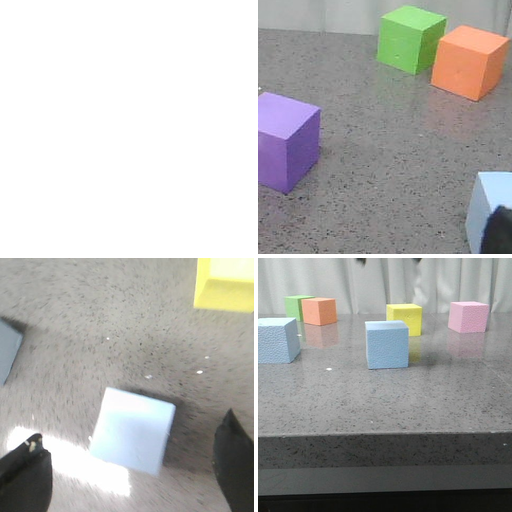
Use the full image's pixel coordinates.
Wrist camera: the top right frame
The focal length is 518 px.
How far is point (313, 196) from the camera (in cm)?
46.2
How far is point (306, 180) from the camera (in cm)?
47.9
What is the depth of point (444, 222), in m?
0.440
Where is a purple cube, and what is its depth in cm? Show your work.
Pixel: (275, 138)
Edge pixels: (260, 184), (286, 97)
Span in the image = √((286 − 260)² + (184 − 97)²) = 91 px
True span ≈ 8.2 cm
Distance = focal length × true span ÷ span in the image = 518 × 8.2 ÷ 91 = 46.7 cm
